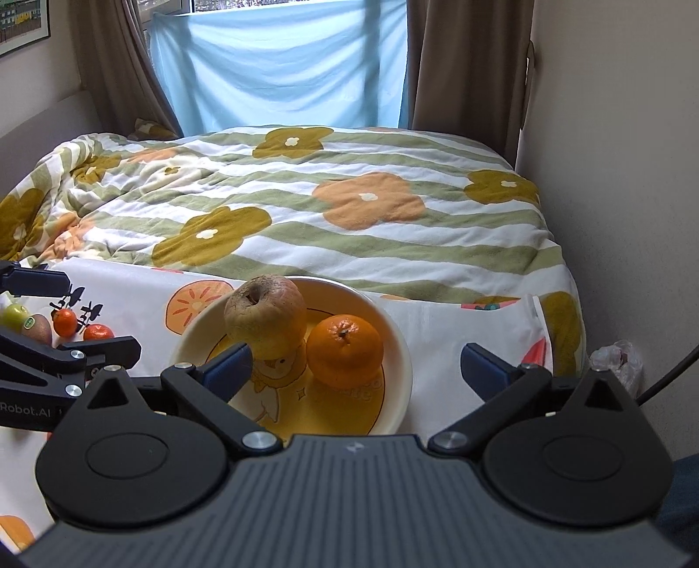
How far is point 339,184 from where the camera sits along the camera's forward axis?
87.1 cm

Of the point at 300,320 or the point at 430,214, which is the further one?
the point at 430,214

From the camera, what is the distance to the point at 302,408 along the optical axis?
24.4 centimetres

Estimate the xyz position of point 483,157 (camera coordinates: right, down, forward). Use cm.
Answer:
(46.3, -41.3, 105.3)

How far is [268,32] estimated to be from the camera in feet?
3.771

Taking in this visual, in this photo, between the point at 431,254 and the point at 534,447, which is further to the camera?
the point at 431,254

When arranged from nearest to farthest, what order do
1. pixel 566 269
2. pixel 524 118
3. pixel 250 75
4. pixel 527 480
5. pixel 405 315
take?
pixel 527 480, pixel 405 315, pixel 566 269, pixel 524 118, pixel 250 75

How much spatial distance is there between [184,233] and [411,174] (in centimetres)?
64.5

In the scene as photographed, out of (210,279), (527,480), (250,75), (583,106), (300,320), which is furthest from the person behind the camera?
(250,75)

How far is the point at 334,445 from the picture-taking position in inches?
2.24

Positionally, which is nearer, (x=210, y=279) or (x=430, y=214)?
(x=210, y=279)

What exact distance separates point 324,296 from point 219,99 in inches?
60.13

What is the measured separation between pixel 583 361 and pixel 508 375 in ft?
1.832

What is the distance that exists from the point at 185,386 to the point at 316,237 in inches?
25.01

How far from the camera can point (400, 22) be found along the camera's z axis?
42.83 inches

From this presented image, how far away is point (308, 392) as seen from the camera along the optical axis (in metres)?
0.255

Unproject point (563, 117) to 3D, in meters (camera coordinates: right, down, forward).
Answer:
(0.682, -0.507, 0.815)

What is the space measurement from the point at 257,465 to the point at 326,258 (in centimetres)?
61.0

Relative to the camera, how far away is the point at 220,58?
1228 millimetres

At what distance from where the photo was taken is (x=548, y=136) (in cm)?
93.5

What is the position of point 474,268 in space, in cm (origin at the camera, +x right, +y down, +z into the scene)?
(23.9, -0.9, 62.2)

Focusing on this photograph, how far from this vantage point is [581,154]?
74.9 centimetres

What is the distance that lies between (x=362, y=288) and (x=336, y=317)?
0.348m
